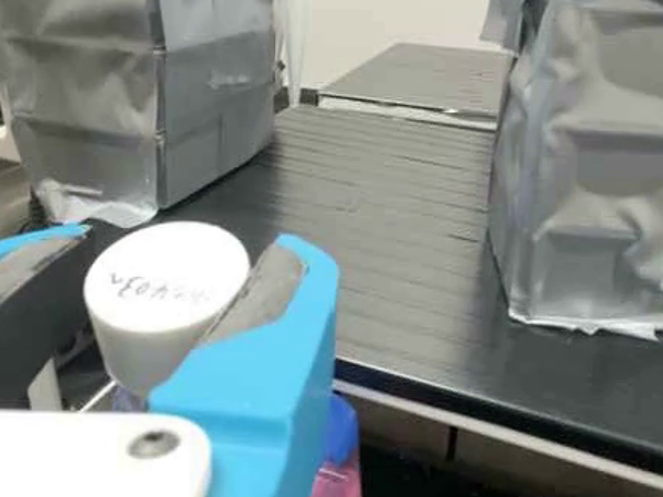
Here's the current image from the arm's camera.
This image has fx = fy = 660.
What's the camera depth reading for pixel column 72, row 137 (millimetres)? 309
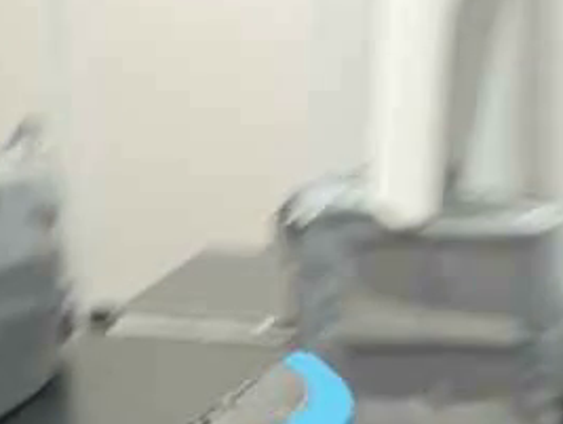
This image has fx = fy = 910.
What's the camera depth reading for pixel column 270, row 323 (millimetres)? 580
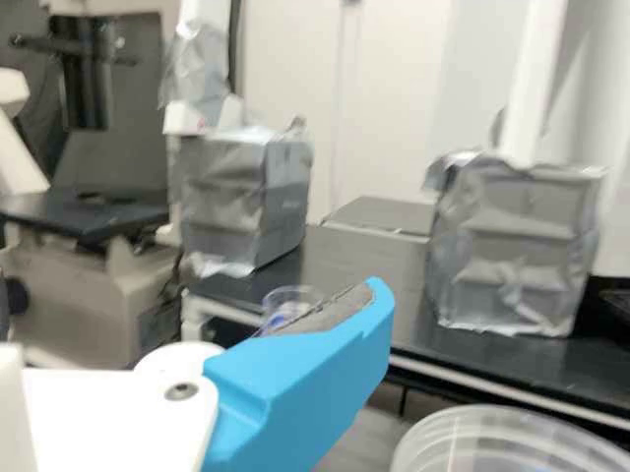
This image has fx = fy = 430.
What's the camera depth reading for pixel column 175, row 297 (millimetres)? 474
